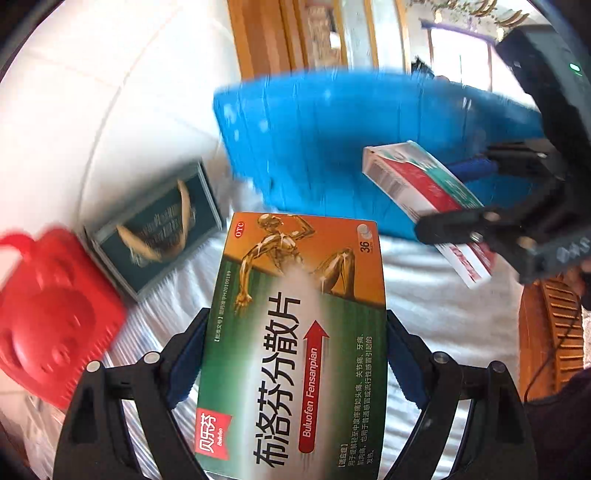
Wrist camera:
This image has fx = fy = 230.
Which is closer to where the photo was taken from, the point at (188, 290) or the point at (372, 108)? Answer: The point at (372, 108) is closer.
What's the depth to the point at (422, 323)? No need to be exact. Answer: Roughly 29 centimeters.
How far back from the lens is the point at (150, 410)? No need to be exact. Answer: Approximately 4 centimeters.
Between the point at (311, 387) and the point at (434, 277), how much farther out is the latter? No need to be exact. Answer: 26 centimeters.
